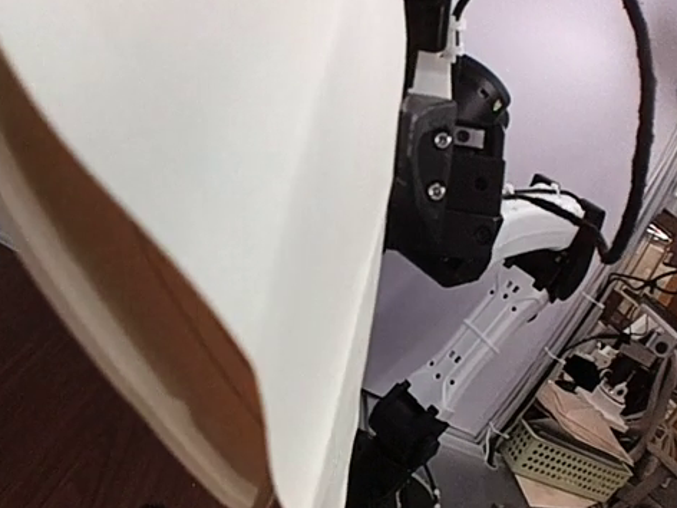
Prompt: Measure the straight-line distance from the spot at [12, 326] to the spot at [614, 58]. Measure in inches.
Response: about 36.9 inches

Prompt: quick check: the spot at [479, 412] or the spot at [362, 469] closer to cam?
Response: the spot at [362, 469]

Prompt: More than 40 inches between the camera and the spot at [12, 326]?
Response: no

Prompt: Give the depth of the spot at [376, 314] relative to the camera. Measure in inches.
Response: about 29.7 inches

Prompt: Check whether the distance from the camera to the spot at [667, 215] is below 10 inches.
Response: no

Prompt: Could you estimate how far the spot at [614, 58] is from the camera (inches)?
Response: about 24.6 inches

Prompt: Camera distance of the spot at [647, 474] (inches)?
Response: about 61.7 inches

